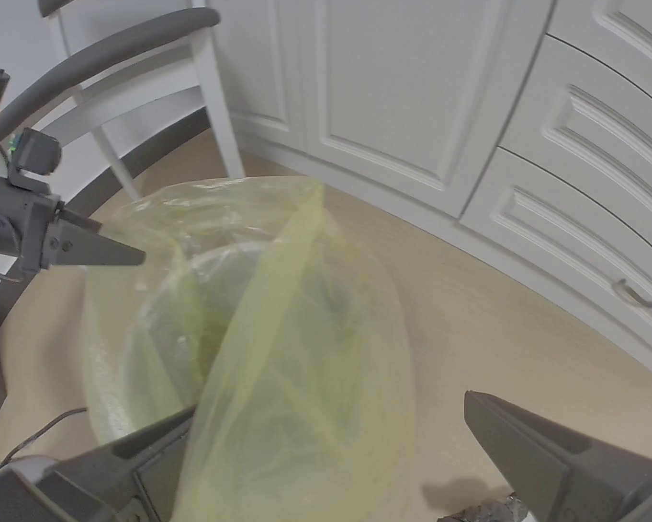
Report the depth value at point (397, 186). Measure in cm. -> About 51.6 cm.
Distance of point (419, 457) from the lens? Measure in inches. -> About 11.9 in.
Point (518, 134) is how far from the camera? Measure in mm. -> About 286 mm.
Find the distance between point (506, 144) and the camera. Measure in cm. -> About 30.8 cm.
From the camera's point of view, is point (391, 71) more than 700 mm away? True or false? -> False.
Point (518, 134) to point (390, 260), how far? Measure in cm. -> About 33.5 cm.
